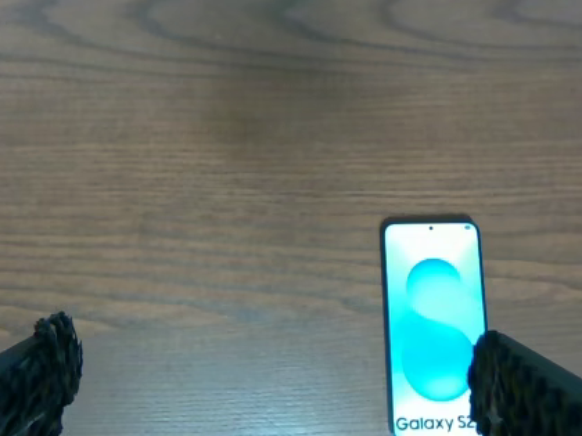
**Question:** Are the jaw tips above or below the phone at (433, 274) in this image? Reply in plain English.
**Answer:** In the image, the jaw tips are below the phone at (433, 274).

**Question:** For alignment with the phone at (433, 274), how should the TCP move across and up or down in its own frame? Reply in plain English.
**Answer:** The gripper should go 0.118 meters to the right and 0.125 meters down.

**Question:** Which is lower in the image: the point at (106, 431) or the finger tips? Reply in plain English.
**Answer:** The point at (106, 431) is lower in the image.

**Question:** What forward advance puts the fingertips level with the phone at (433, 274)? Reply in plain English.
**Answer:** Roughly 0.205 meters.

